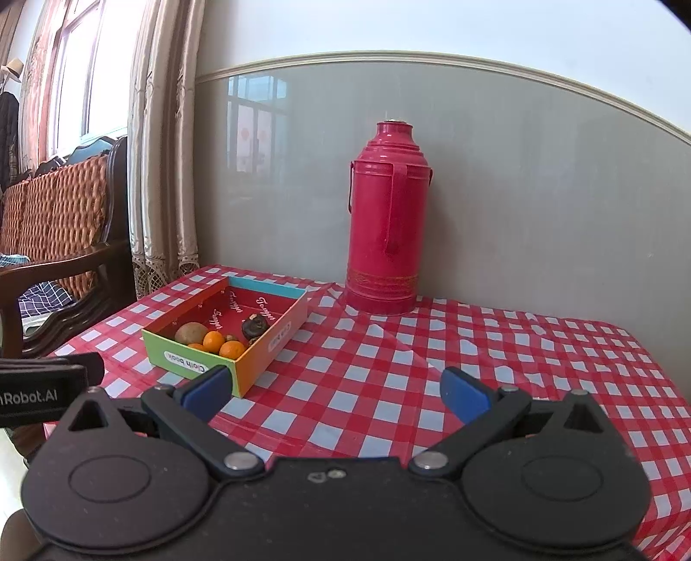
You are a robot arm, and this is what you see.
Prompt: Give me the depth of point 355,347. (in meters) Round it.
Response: 0.50 meters, roughly.

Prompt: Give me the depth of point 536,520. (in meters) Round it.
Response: 0.03 meters, roughly.

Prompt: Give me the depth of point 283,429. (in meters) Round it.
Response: 0.33 meters, roughly.

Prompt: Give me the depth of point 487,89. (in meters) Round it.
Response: 0.53 meters, roughly.

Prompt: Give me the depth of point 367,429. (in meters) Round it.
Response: 0.34 meters, roughly.

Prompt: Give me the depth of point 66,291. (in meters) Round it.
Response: 0.81 meters, roughly.

